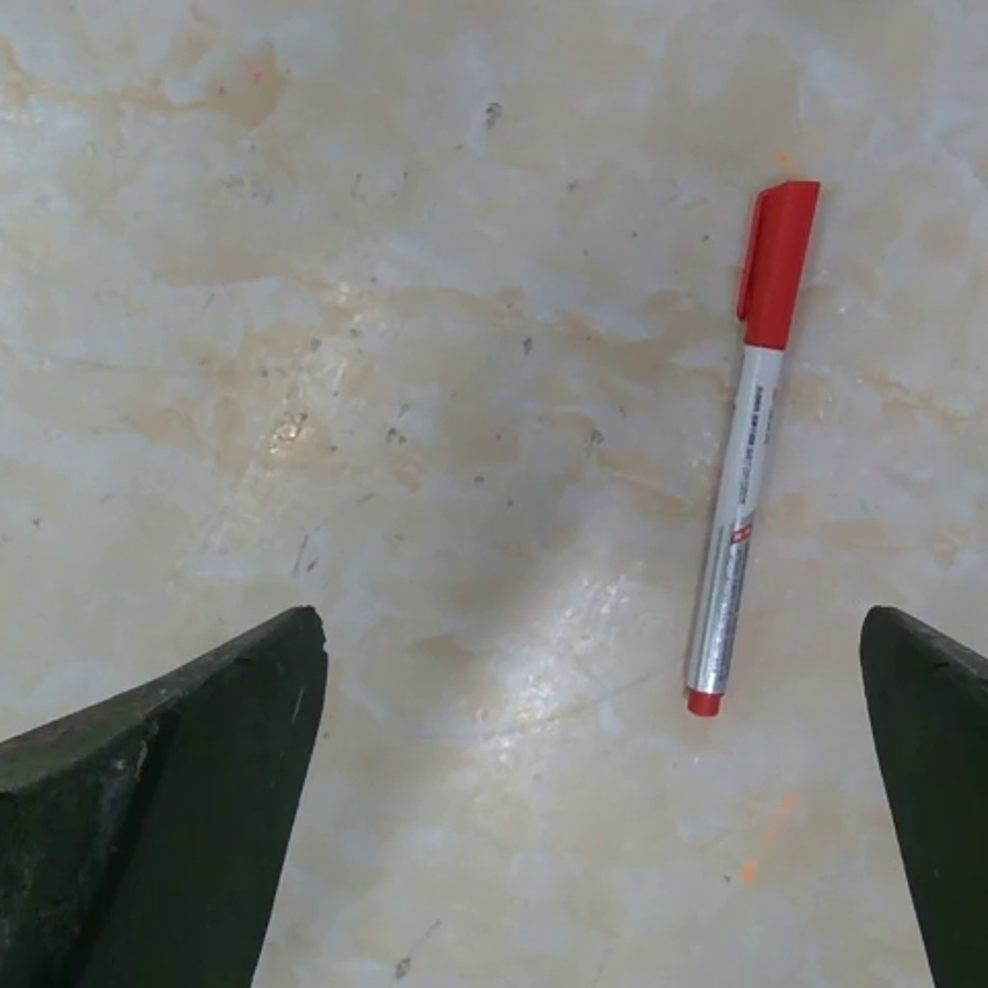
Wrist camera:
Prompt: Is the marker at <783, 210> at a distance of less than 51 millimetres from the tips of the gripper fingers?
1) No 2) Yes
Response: 1) No

